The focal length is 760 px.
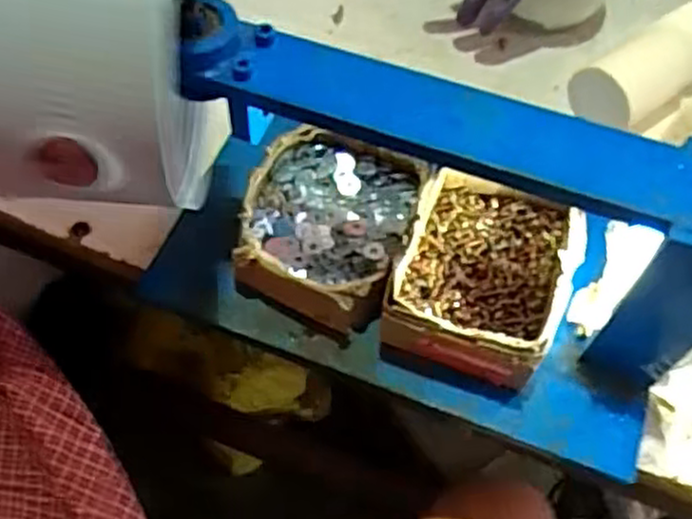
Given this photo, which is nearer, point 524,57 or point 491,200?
point 491,200

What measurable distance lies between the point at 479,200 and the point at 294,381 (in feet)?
1.980

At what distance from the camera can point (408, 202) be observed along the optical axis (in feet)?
1.873

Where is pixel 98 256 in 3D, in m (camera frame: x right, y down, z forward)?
(-0.190, -0.003, 0.581)

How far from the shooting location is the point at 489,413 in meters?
0.505

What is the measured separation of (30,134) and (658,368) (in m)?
0.399

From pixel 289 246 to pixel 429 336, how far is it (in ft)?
0.414

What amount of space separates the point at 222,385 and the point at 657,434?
2.219 feet

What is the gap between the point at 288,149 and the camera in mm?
576

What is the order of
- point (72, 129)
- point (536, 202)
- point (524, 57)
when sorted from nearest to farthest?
point (72, 129), point (536, 202), point (524, 57)

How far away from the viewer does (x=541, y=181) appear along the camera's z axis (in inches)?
15.59

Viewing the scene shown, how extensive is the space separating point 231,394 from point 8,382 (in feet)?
1.786

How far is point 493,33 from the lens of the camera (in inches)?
27.63

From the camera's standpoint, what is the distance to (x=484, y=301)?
0.529 meters

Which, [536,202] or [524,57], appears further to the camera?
[524,57]

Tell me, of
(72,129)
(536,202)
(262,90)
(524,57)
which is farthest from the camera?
(524,57)

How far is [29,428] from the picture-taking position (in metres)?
0.529

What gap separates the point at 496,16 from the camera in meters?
0.677

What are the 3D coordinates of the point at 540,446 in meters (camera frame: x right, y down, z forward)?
(0.123, 0.118, 0.490)

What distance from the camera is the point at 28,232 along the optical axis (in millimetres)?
596

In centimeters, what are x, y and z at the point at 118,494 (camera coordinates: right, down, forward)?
(-15.5, 15.9, 52.0)

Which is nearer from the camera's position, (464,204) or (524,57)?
(464,204)
